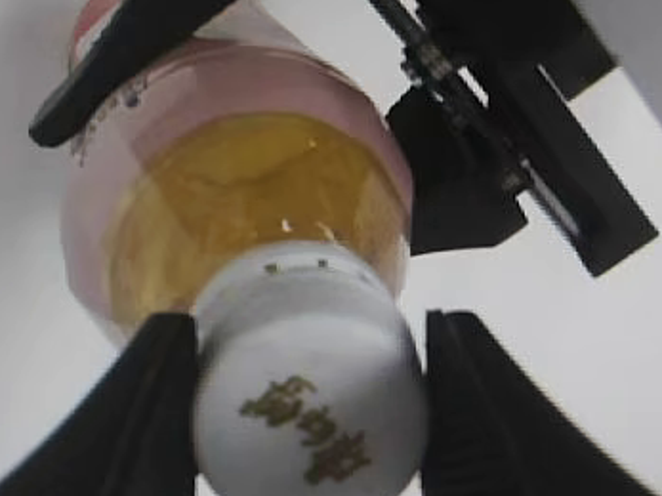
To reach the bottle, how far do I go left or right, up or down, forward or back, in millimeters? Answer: left 3 / up 16 / back 2
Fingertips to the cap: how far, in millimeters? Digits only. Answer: 11
